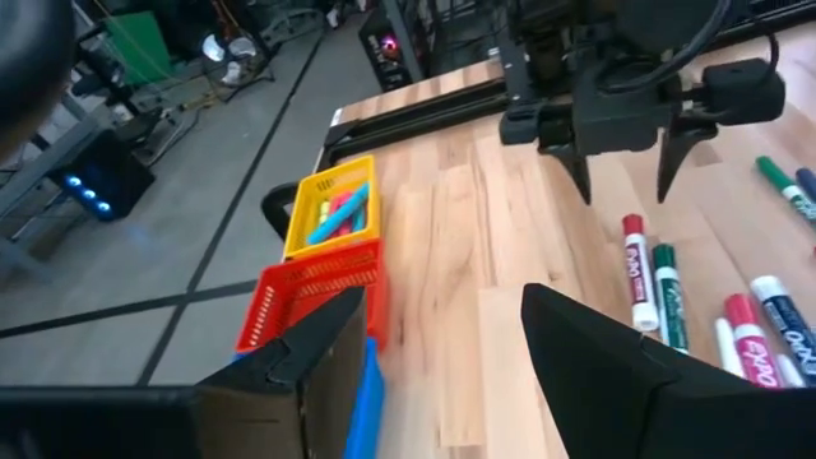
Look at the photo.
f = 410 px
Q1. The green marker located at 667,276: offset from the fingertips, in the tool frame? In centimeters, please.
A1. 20.2cm to the right, then 9.4cm down, then 21.1cm forward.

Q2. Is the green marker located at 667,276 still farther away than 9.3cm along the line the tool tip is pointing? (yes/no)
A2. Yes.

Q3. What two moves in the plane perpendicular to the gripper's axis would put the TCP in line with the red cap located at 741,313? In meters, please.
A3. 0.233m to the right, then 0.102m down.

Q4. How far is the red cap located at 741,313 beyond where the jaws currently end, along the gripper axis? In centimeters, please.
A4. Roughly 16.7cm.

